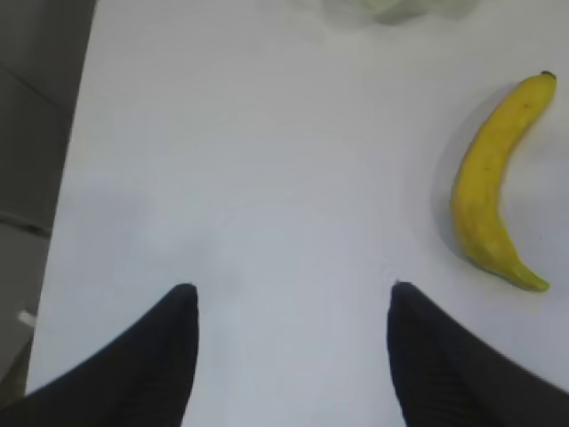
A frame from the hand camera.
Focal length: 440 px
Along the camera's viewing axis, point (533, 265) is 35.9 cm out.
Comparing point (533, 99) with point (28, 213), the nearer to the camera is point (533, 99).
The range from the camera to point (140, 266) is 43.1 cm.
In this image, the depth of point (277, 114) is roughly 46.5 cm.
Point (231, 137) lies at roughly 46.6 cm from the camera.
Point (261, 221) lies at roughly 42.2 cm from the camera.
